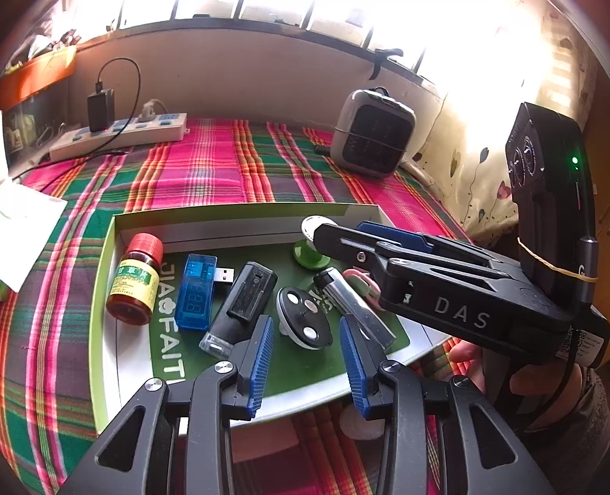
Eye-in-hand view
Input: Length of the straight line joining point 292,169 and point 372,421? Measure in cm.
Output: 29.5 cm
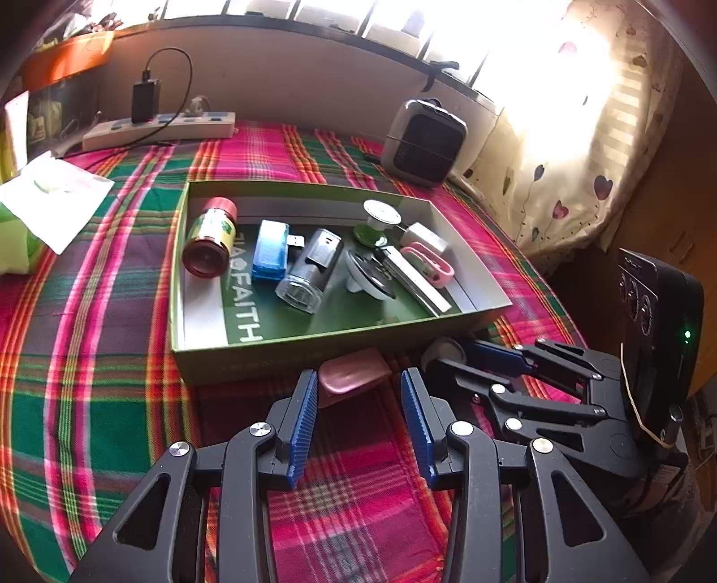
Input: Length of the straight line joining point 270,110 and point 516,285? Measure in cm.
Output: 54.0 cm
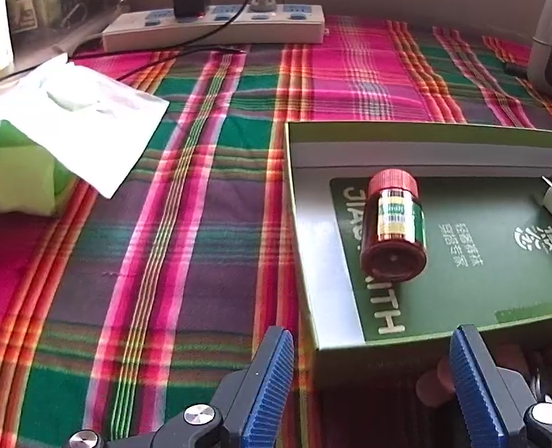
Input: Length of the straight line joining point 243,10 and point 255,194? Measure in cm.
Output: 30.0 cm
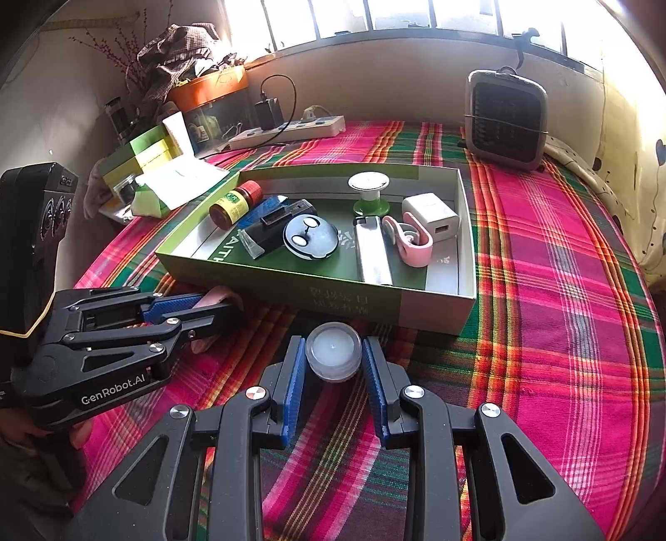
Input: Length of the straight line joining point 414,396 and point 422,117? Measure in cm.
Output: 56.6 cm
